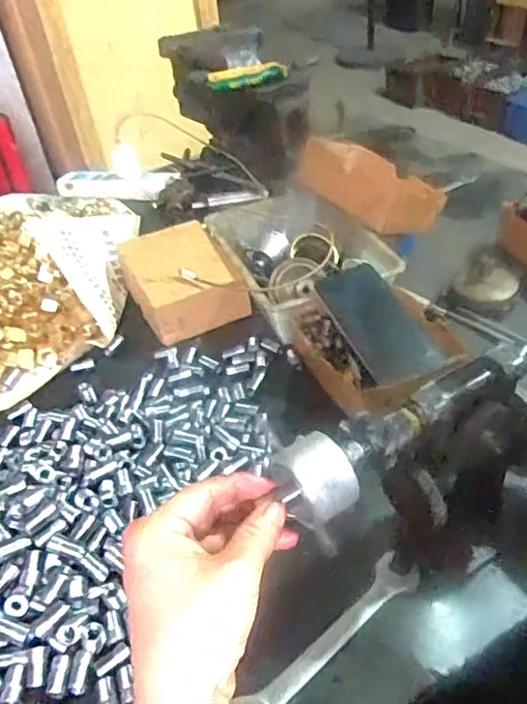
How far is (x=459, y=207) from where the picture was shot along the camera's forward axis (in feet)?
3.19

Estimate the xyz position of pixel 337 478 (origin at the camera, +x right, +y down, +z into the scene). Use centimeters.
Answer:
(4.0, 6.8, 30.3)

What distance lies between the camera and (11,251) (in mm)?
875

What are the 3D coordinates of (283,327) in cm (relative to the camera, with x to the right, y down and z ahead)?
(2.4, -2.6, 66.3)

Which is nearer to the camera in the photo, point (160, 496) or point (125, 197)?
point (160, 496)

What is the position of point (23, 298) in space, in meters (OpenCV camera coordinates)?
(-0.302, -0.065, 0.753)

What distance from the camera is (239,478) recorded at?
0.31 metres

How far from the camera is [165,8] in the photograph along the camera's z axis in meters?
2.00

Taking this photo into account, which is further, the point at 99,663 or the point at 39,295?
the point at 39,295

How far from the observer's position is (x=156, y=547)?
26.5 centimetres

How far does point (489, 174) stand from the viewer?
1001mm

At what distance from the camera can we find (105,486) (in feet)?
1.63

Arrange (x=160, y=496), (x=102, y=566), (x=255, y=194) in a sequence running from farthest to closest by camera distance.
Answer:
(x=255, y=194)
(x=160, y=496)
(x=102, y=566)

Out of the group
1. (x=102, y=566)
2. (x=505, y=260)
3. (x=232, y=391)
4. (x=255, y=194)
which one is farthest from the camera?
(x=255, y=194)

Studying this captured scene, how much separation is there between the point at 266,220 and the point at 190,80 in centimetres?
48.5

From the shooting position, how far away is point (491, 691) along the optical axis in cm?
48.9

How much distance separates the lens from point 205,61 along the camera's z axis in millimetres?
1058

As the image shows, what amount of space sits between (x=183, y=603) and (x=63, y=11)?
6.717 feet

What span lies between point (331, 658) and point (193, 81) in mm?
1018

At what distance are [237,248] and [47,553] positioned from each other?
49.6 centimetres

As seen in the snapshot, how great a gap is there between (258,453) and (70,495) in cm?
16.9

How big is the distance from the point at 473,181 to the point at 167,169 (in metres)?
0.52
